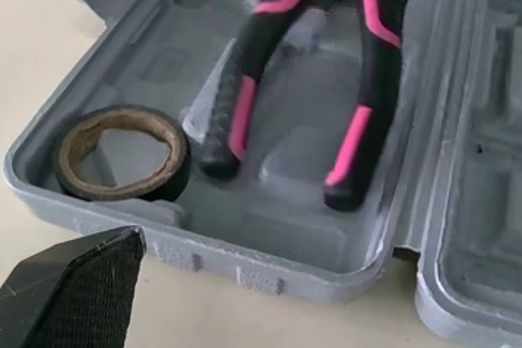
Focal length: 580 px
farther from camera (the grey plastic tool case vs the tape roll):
the grey plastic tool case
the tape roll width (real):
4.2 cm
